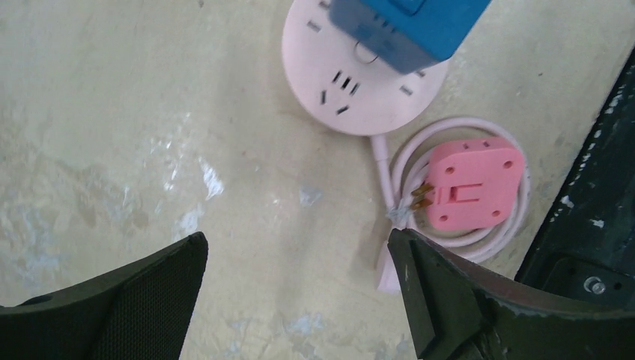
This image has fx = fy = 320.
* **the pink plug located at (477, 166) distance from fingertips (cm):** 12.1
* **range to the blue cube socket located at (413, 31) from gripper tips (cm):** 9.9
